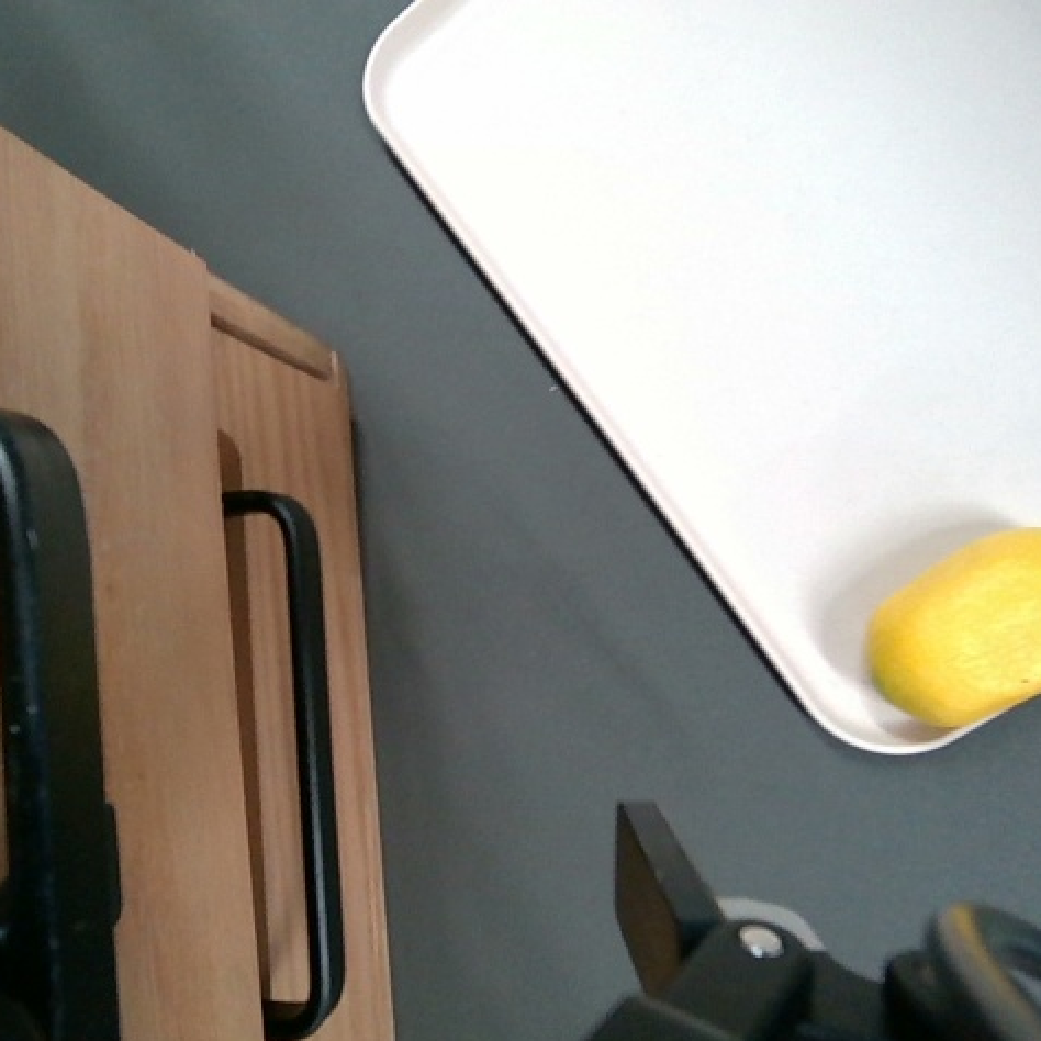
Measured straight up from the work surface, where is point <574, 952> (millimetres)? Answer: approx. 0 mm
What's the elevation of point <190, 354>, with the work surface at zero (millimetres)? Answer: approx. 163 mm
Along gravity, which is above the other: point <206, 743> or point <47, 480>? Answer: point <47, 480>
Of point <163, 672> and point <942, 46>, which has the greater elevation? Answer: point <163, 672>
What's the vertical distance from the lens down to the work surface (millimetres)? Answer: approx. 367 mm
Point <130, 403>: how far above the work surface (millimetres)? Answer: approx. 191 mm
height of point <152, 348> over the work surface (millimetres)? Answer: approx. 179 mm
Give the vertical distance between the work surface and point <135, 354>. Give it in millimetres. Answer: approx. 186 mm
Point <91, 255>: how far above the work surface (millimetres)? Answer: approx. 197 mm
